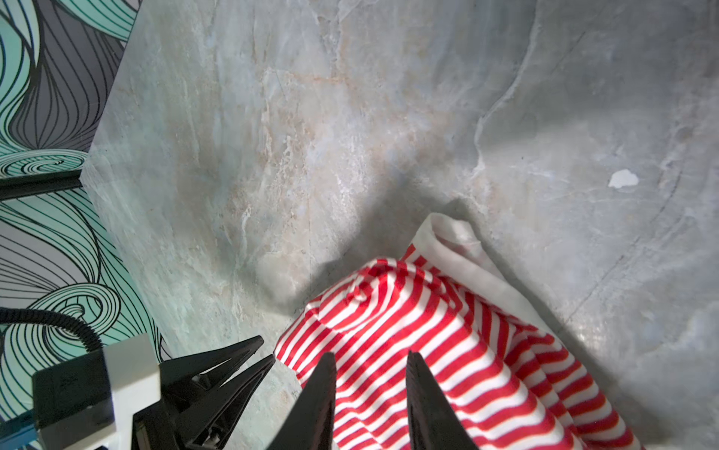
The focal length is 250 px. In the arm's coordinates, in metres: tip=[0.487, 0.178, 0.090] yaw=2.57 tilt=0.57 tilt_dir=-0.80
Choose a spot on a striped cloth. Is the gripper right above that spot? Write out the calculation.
Striped cloth: pixel (525, 397)
Going straight down, the gripper lands at: (408, 304)
Gap right in the picture ≈ 0.055 m
Gap up in the picture ≈ -0.026 m
Picture right, in the arm's axes = (cos(yaw), sin(yaw)) = (cos(2.57), sin(2.57)) = (-0.841, 0.541)
Picture up, in the arm's axes = (-sin(yaw), cos(yaw)) = (-0.541, -0.841)
Move = gap right × picture right + gap up × picture up = 0.055 × (-0.841, 0.541) + (-0.026) × (-0.541, -0.841) = (-0.032, 0.052) m
New position = tip + move = (0.487, 0.178) + (-0.032, 0.052) = (0.455, 0.230) m
Length of the move = √((-0.032)² + 0.052²) = 0.061 m
Lined up (within 0.02 m)? 0.061 ≥ 0.02, so no
